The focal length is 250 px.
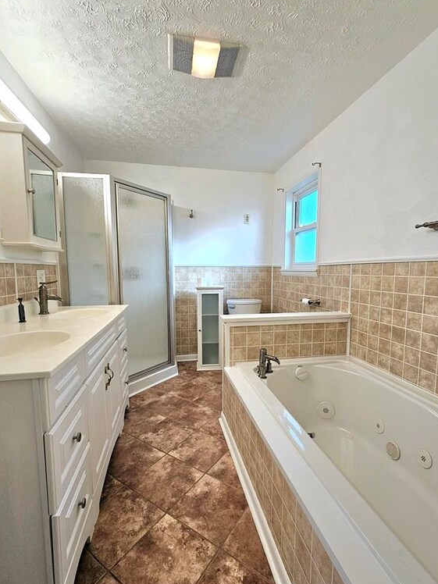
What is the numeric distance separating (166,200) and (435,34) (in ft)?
7.38

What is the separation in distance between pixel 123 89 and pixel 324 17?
4.10 ft

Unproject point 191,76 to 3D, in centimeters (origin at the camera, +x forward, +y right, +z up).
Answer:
(158, -16, 132)

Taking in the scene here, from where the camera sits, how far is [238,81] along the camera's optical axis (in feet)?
5.33

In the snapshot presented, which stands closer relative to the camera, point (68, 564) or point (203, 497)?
point (68, 564)

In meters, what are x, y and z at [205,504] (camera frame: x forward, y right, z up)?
(1.25, -0.06, -1.06)

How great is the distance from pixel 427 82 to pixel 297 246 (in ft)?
5.60

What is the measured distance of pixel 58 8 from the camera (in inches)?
46.9

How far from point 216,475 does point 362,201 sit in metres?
1.98

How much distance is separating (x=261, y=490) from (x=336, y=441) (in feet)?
2.15

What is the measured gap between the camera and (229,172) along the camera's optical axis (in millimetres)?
3194

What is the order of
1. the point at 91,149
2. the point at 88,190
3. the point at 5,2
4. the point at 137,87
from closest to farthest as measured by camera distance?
the point at 5,2 → the point at 137,87 → the point at 88,190 → the point at 91,149

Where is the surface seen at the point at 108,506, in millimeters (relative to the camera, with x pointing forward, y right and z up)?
(1253, -545, -1068)

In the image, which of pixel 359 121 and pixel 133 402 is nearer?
pixel 359 121

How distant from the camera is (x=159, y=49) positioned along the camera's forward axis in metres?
1.40

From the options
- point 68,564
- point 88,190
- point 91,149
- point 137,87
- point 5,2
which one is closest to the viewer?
point 68,564

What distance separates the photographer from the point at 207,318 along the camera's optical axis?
10.1 feet

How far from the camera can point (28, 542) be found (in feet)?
2.39

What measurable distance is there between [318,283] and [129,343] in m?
1.88

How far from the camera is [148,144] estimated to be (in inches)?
100.0

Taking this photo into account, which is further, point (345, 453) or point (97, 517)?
point (345, 453)

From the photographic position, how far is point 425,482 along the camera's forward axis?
108 centimetres

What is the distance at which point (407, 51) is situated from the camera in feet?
4.44
